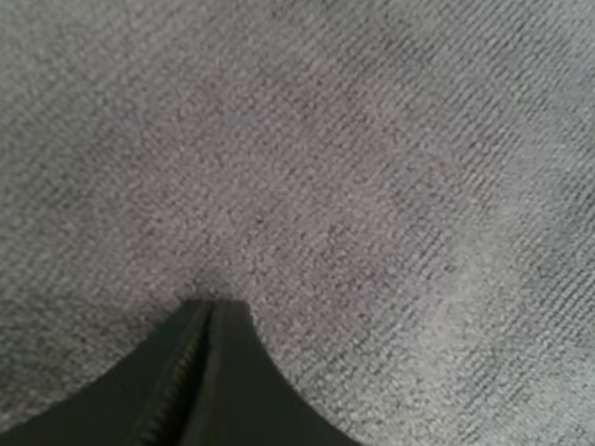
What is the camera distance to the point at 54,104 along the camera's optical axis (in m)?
0.141

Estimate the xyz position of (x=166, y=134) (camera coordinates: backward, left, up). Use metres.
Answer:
(-0.150, 0.035, 0.024)

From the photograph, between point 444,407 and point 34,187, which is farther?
point 444,407

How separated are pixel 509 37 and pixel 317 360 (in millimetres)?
118

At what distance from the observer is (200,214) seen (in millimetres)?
154

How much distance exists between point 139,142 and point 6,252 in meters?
0.043

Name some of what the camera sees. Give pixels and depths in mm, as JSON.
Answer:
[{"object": "cloth", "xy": [311, 99], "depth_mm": 162}]

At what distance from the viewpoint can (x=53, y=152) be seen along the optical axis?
14.2 cm

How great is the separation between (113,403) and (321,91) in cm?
10.2

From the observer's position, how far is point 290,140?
160 mm

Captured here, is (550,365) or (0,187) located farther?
(550,365)

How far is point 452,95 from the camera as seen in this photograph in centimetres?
17.6

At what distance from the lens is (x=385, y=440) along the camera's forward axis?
0.563ft

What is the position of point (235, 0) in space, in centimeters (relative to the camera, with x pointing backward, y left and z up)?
(-15.4, 1.7, 6.2)

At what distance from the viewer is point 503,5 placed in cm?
18.0

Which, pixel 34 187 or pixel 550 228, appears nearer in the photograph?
pixel 34 187

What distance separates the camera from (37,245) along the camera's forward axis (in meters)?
0.142

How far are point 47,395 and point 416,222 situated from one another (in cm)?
11.2
